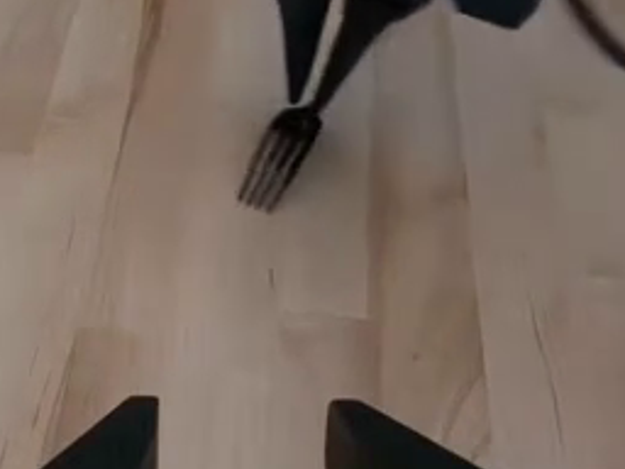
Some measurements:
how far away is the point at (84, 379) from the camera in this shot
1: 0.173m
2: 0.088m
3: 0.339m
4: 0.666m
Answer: 3
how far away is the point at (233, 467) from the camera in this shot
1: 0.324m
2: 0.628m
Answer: 1
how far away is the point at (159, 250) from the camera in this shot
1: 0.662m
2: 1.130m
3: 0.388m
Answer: 3
